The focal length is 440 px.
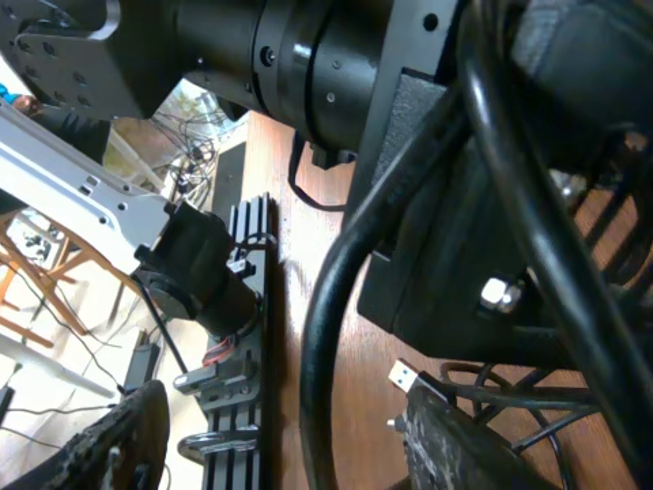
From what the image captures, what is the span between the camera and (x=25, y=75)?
169 mm

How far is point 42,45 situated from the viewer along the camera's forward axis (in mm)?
152

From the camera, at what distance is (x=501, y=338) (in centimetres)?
8.2

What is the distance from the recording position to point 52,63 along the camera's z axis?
0.157 metres

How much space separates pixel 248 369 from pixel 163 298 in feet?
0.357

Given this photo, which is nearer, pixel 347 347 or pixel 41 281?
pixel 347 347

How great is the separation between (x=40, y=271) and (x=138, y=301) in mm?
472

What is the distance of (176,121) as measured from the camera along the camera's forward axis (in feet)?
8.354

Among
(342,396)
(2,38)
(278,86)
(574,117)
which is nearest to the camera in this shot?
(574,117)

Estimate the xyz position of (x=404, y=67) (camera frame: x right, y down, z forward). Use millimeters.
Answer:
(15, -34, 86)

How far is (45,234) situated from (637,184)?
3.238 meters

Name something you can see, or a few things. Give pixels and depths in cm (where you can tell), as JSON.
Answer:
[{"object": "silver-tipped plug", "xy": [399, 370], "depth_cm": 39.0}, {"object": "black cord", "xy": [321, 342]}]

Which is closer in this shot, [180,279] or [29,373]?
[180,279]

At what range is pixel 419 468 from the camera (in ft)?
0.286

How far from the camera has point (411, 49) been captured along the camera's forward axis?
0.084m

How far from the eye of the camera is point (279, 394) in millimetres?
428

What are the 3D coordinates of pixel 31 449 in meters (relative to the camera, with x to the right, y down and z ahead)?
(-1.224, 0.853, 1.728)

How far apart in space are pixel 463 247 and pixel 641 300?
29 mm
